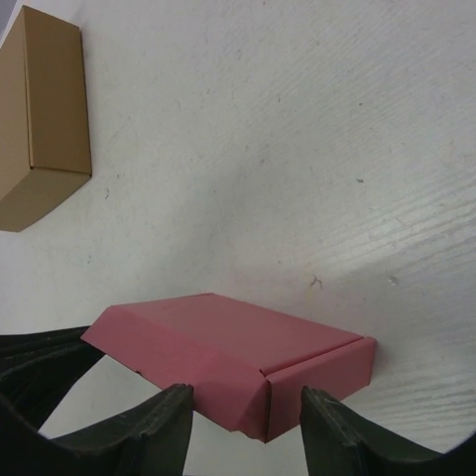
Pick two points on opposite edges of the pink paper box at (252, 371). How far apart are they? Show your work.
True size ≈ 13.6 cm
Endpoints: (90, 326), (344, 397)
Size in pixels = √((344 − 90)² + (397 − 326)²) = 264 px
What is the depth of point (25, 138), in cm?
38.0
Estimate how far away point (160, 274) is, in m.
0.33
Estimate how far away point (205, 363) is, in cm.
15.4
